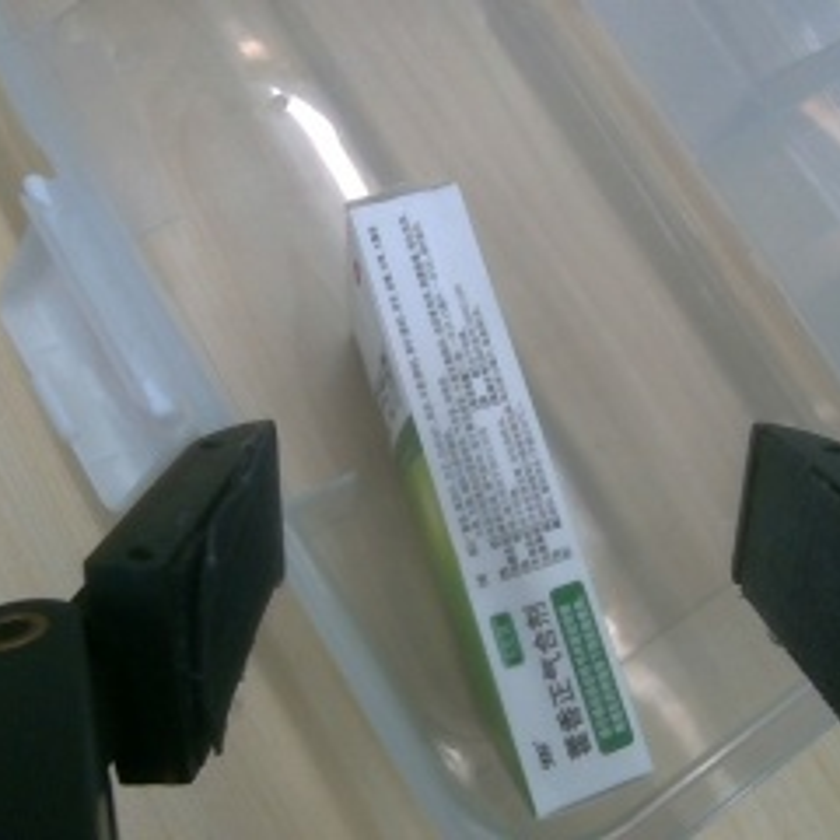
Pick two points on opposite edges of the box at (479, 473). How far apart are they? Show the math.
Actual span ≈ 13.9 cm
Endpoints: (384, 197), (591, 796)
Apparent span = √((591 − 384)² + (796 − 197)²) = 634 px
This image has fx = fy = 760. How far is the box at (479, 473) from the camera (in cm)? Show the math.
Depth = focal length × actual span ÷ apparent span = 760 × 13.9 ÷ 634 = 16.7 cm
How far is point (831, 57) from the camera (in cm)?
31.5
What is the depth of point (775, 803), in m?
0.26
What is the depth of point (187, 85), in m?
0.28
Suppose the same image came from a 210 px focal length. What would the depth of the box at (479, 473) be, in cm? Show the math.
Depth = focal length × actual span ÷ apparent span = 210 × 13.9 ÷ 634 = 4.6 cm
